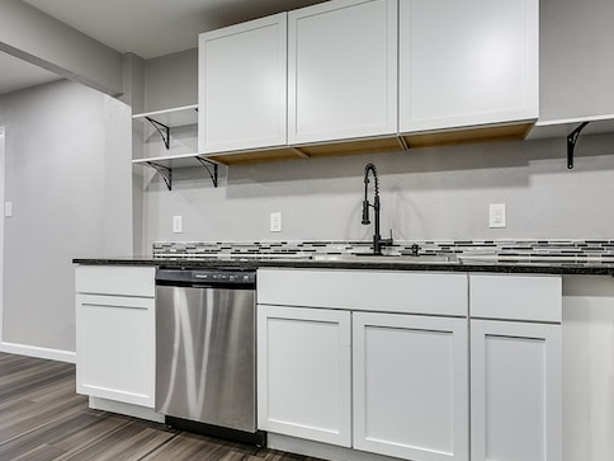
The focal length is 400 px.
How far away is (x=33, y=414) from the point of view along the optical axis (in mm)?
2221

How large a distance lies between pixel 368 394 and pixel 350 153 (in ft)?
4.30

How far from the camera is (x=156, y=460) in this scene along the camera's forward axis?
1.73 meters

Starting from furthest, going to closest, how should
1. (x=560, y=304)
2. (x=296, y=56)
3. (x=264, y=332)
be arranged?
(x=296, y=56) → (x=264, y=332) → (x=560, y=304)

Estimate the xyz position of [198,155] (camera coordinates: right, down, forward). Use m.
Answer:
(-0.64, -0.44, 2.35)

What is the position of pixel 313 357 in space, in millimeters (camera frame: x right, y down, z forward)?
(30, 541, 1662)

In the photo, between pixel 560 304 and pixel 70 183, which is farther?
pixel 70 183

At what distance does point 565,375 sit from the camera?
1.37 meters

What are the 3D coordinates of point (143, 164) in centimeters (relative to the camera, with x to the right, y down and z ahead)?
(-112, -45, 275)

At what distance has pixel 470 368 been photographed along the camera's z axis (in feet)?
4.68

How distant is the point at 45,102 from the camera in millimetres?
3455

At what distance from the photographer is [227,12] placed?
235 centimetres

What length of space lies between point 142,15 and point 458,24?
5.84 feet

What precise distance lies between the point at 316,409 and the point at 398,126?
1337 mm

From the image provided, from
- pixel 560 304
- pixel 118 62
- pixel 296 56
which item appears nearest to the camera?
pixel 560 304

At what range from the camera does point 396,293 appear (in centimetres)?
153

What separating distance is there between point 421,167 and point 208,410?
1.65 m

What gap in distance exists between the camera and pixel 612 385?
4.37 ft

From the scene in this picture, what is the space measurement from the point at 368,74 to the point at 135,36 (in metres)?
1.63

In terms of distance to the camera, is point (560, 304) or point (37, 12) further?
point (37, 12)

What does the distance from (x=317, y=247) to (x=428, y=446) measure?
1198 mm

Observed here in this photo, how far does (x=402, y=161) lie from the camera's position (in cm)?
220

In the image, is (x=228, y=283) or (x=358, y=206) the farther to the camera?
(x=358, y=206)
